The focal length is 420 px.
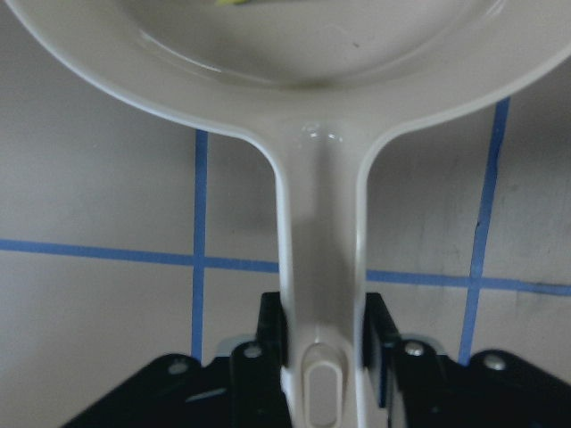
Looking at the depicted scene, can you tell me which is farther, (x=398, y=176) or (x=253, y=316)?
(x=253, y=316)

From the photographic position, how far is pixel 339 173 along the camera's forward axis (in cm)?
14.4

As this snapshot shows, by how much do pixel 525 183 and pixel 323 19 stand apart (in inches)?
9.59

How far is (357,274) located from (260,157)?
0.21 meters

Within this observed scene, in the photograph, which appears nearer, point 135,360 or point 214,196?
point 214,196

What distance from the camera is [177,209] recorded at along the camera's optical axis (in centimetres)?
35.3

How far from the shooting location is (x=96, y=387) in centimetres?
38.9

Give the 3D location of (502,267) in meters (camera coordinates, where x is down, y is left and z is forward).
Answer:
(0.045, -0.176, 0.349)

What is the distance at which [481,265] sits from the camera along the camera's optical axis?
0.35m

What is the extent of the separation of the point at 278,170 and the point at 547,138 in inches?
11.15

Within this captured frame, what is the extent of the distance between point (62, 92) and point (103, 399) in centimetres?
31.9

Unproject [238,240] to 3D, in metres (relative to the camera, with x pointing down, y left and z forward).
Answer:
(0.023, 0.046, 0.355)

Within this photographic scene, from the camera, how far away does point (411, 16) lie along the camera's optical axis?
17.3cm

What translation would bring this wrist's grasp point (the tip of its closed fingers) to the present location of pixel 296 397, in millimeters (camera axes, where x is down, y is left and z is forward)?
(26, 10, -12)

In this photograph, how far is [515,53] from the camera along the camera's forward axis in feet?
0.46

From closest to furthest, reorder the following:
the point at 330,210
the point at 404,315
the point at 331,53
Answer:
the point at 330,210, the point at 331,53, the point at 404,315

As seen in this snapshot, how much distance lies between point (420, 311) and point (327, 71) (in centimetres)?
25.1

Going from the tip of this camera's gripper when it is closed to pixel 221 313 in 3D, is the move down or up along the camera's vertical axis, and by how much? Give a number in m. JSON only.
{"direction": "down", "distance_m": 0.050}

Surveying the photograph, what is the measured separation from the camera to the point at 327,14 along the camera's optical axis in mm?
176

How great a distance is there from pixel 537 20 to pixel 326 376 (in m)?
0.14

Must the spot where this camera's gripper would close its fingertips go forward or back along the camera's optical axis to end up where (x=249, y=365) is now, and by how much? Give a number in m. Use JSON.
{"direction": "back", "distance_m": 0.056}

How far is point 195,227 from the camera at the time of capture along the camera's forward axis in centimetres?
35.5

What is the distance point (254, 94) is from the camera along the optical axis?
0.17 metres

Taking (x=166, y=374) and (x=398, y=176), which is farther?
(x=398, y=176)

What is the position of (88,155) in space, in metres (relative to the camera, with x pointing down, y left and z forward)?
(-0.048, 0.170, 0.347)

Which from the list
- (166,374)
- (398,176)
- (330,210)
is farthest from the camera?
(398,176)

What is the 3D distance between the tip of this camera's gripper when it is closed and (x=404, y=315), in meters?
0.23
